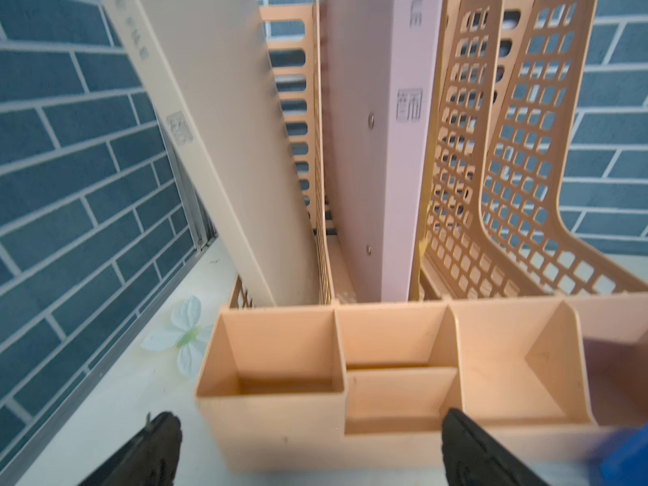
Between pixel column 532, row 299 and pixel column 498, row 160, how far is it? Answer in centimeters.
24.7

Between pixel column 391, row 210 and pixel column 601, row 237, how far is it? Answer in centimeters.
46.7

Between pixel column 508, row 330 and pixel column 92, row 242, how far is it? Answer in centimeters.
43.0

How far back from the lens is pixel column 391, row 210? Answer in centimeters.
17.1

What's the range from the camera to pixel column 601, row 237? Answer in centimeters.
44.2

What depth does the camera see pixel column 532, row 299 at? Answer in centimeters.
19.6

